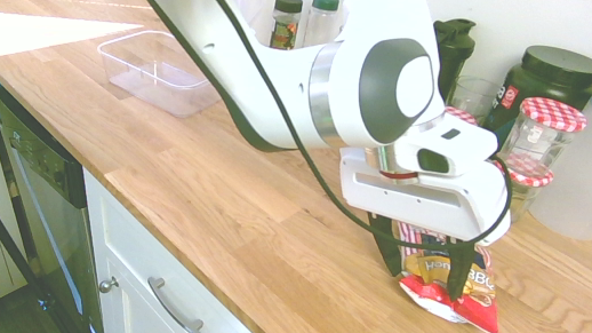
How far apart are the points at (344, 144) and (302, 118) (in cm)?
4.4
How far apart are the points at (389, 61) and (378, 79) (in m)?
0.02
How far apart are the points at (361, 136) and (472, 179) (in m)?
0.13
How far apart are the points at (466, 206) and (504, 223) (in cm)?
3.7
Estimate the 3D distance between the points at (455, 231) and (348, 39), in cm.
22.8
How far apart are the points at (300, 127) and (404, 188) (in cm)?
17.0
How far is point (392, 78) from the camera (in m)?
0.34
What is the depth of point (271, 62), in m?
0.42
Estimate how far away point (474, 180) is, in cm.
40.9
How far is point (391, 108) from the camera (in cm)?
34.9
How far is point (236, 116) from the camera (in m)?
0.43
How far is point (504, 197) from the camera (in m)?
0.42
